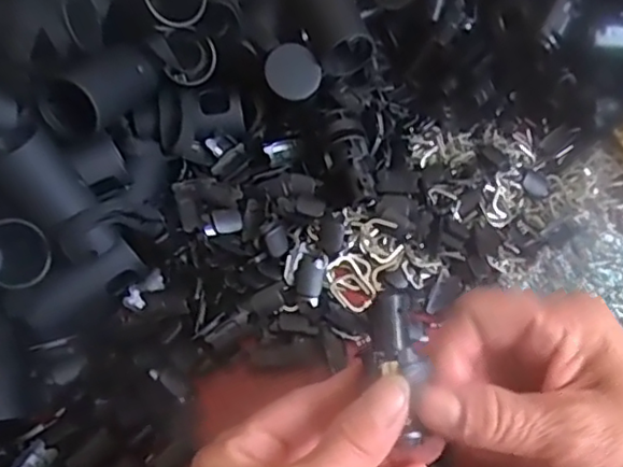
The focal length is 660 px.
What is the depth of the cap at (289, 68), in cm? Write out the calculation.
Edge pixels: (292, 42), (292, 101)
Real size ≈ 3.2 cm
Size in pixels = 101 − 42 = 59 px
Depth = focal length × real size ÷ size in pixels = 660 × 3.2 ÷ 59 = 35.8 cm
